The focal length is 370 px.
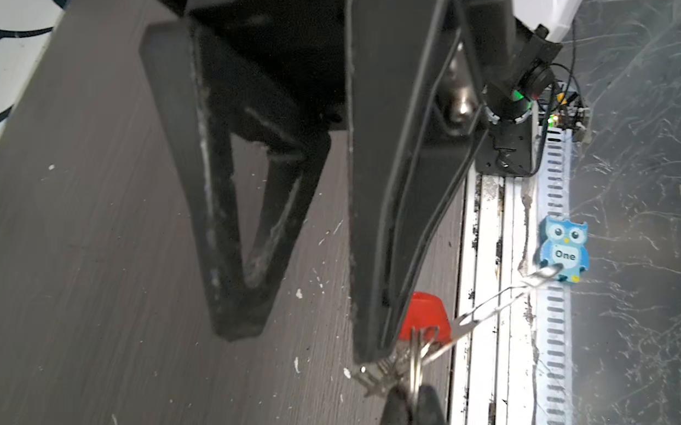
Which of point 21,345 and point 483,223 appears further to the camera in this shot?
point 21,345

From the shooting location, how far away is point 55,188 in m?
0.61

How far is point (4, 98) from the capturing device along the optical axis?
69.6cm

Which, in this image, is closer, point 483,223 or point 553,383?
point 553,383

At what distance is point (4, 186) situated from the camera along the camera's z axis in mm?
635

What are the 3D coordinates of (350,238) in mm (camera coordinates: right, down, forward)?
(3, 5, 84)

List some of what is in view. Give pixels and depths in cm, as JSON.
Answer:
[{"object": "slim silvery blade", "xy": [490, 304], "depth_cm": 40.9}]

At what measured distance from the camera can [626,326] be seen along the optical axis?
1.182ft

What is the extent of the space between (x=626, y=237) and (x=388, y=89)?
1.491 feet

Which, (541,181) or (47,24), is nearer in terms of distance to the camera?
(541,181)

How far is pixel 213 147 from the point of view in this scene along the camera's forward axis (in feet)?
0.33

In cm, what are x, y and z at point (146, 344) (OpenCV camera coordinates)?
(-22.7, 14.8, 50.4)

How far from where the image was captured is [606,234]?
391 mm

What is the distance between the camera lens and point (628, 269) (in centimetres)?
37.4

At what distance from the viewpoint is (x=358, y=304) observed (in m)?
0.09

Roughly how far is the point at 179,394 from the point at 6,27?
0.62 m

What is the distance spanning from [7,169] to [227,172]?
703 millimetres

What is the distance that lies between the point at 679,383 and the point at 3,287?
0.83 meters
